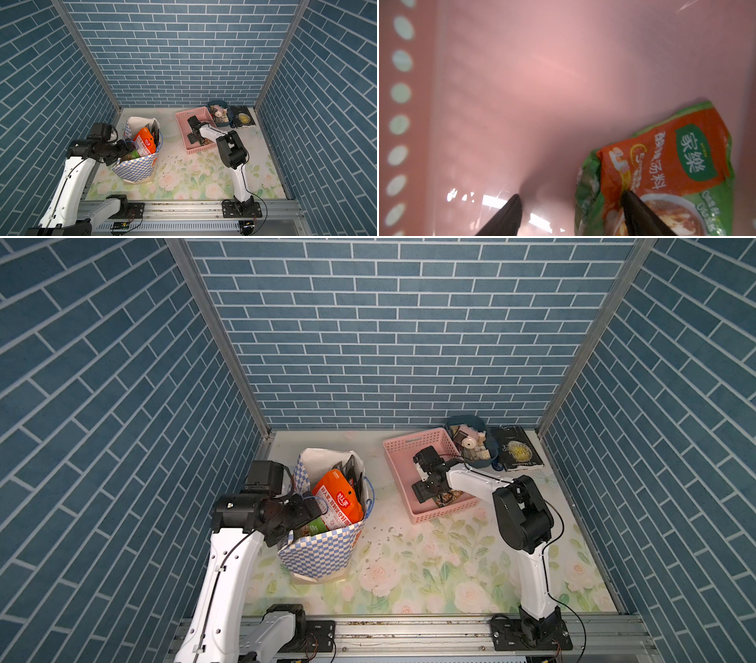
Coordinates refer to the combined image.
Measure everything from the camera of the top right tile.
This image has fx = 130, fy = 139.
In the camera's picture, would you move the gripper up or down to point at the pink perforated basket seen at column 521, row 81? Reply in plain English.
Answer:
Up, in the camera frame.
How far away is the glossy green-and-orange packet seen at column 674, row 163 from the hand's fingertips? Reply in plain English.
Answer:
8 cm from the fingertips.
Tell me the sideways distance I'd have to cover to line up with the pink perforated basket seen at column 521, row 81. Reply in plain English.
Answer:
3 cm left, more or less.
